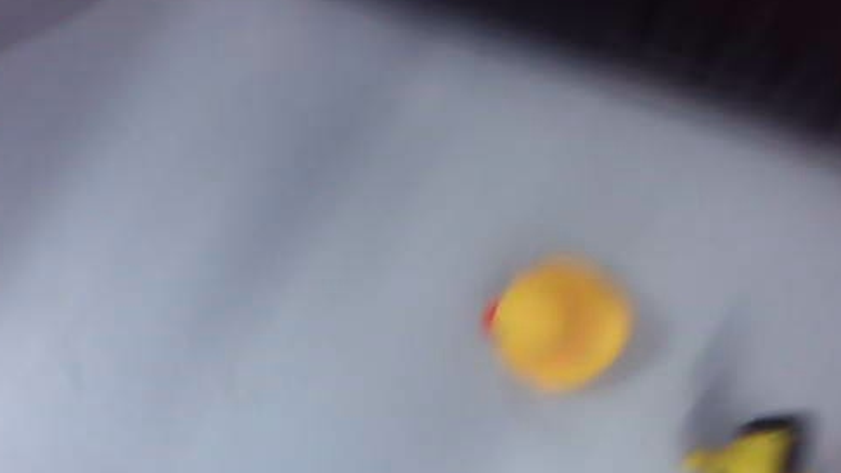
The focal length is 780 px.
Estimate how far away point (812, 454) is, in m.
0.300
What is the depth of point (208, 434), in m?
0.326
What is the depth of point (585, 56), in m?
0.310
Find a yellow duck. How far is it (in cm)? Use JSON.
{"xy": [561, 323], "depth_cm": 27.7}
